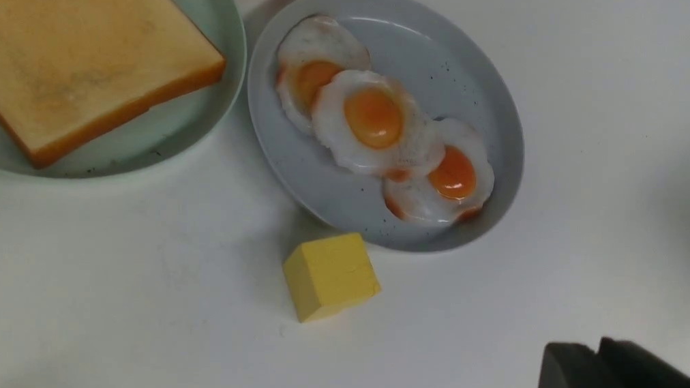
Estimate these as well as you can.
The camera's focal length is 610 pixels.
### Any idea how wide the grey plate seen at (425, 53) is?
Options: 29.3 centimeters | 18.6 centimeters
18.6 centimeters

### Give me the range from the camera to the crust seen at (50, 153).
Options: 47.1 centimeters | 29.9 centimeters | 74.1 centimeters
29.9 centimeters

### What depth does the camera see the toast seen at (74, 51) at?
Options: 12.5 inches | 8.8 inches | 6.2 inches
12.5 inches

